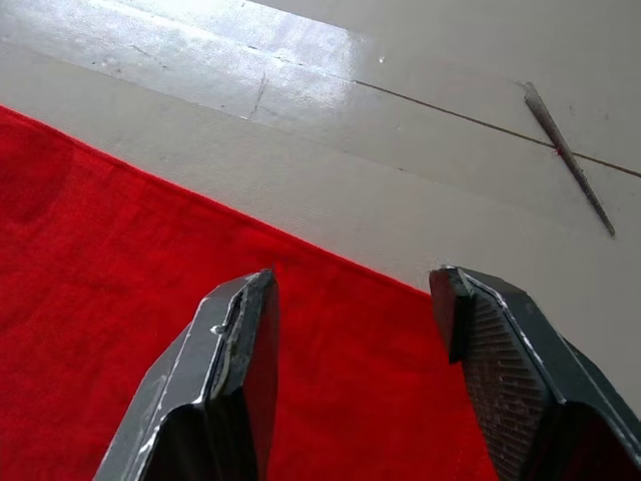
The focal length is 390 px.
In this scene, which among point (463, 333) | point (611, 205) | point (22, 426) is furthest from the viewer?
point (611, 205)

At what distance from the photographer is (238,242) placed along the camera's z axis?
13.9cm

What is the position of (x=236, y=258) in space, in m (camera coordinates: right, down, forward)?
(-0.030, 0.007, 0.138)

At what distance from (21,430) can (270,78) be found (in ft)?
0.482

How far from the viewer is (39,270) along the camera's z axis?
5.22 inches

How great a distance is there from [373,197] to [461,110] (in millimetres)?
53

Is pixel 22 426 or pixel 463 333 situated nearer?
pixel 463 333

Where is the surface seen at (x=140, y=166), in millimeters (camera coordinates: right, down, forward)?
(-67, -27, 146)

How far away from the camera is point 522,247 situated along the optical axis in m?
0.142

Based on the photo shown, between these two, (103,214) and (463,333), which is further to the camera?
(103,214)

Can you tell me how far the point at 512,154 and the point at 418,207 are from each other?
4.5 centimetres

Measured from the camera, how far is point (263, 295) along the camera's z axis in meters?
0.077

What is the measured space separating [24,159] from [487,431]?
0.558 ft

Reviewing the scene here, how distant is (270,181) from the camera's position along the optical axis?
145 millimetres

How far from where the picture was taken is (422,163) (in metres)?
0.149

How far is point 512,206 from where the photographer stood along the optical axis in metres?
0.147

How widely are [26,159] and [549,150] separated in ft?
0.654

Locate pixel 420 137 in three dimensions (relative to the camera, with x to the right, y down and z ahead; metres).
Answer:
(0.039, -0.039, 0.152)

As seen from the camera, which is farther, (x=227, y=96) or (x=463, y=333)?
(x=227, y=96)

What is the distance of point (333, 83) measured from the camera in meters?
0.157

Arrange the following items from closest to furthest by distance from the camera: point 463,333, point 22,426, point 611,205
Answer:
point 463,333
point 22,426
point 611,205

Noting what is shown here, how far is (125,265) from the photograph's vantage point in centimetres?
13.3

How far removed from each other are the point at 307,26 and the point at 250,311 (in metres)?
0.143
